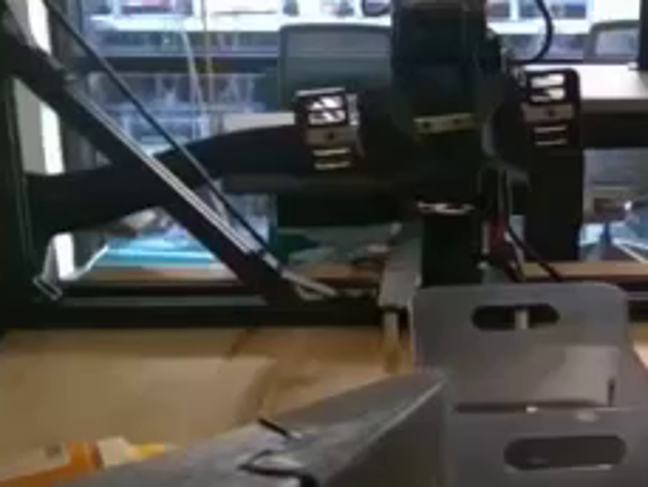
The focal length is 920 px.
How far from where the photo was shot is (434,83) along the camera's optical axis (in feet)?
1.917

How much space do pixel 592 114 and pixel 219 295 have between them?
0.538 m

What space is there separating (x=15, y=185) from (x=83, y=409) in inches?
8.69

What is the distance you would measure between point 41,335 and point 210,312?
0.130m

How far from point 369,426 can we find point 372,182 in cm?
50.3

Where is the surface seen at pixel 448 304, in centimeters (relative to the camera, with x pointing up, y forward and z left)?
(-4.0, 59.9, -8.3)

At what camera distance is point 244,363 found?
705 millimetres

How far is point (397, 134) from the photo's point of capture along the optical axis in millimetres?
568

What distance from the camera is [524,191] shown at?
1087 mm

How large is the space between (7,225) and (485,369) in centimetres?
41.0

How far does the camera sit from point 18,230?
0.787m

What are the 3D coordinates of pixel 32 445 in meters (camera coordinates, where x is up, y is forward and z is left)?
(-0.120, 0.591, 0.167)

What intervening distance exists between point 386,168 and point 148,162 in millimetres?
263

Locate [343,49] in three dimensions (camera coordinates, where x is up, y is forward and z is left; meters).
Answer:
(0.682, 3.299, -0.086)

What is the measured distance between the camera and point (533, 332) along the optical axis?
0.589m

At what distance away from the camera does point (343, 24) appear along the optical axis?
131.18 inches

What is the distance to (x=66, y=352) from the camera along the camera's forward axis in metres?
0.747

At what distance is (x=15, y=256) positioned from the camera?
0.791 meters
